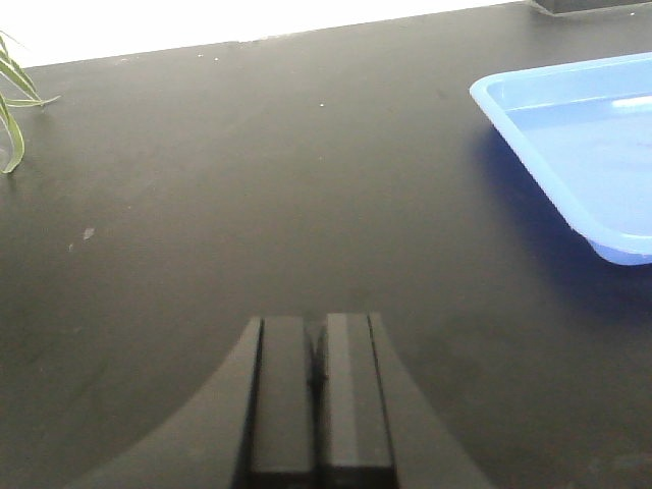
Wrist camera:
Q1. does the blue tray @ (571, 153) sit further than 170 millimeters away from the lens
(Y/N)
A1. Y

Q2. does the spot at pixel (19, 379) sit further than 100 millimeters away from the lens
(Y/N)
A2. Y

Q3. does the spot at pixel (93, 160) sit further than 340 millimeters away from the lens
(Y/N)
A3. Y

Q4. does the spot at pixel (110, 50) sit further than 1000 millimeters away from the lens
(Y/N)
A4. N

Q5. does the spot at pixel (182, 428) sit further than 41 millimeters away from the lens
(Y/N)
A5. Y

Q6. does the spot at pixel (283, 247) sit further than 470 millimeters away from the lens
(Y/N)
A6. N

